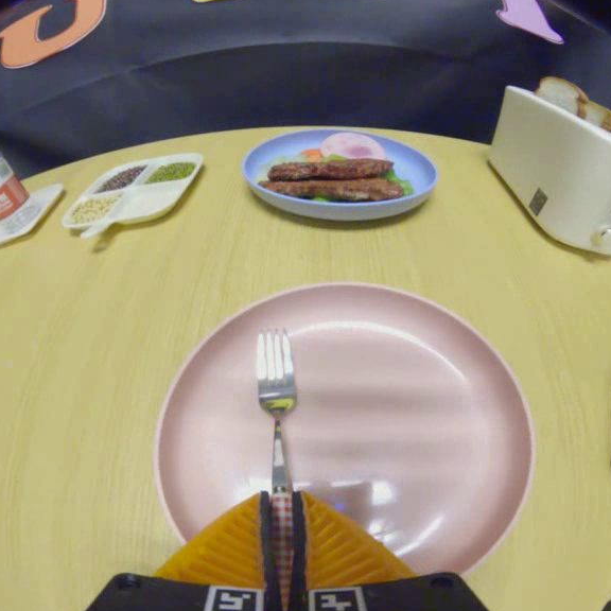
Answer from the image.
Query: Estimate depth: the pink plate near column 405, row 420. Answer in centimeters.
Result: 18.6
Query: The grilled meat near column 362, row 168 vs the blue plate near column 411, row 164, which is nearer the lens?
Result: grilled meat
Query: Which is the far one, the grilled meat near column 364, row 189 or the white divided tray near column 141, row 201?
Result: white divided tray
